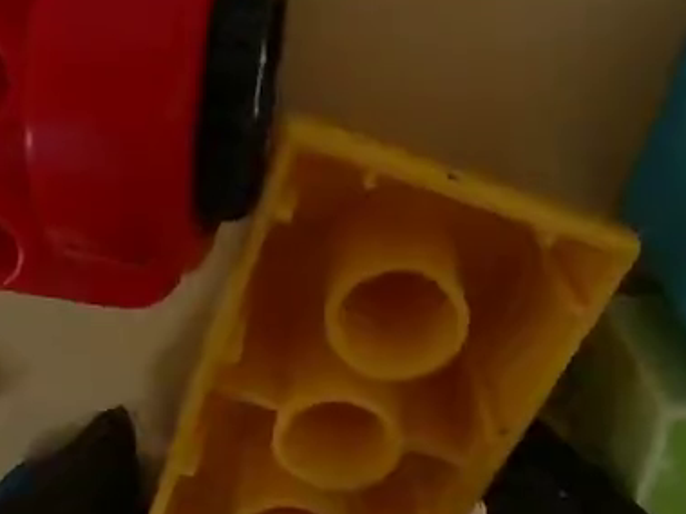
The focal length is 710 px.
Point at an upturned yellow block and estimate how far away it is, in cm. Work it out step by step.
Pixel: (339, 440)
Edge pixels: (206, 352), (501, 461)
Size in pixels = sqrt((501 - 206)**2 + (461 - 352)**2) = 314 px
Actual size ~ 3.5 cm
Depth = focal length * actual size / size in pixels = 710 * 3.5 / 314 = 7.9 cm
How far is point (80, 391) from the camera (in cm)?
10.4
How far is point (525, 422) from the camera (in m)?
0.074
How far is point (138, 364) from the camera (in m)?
0.101
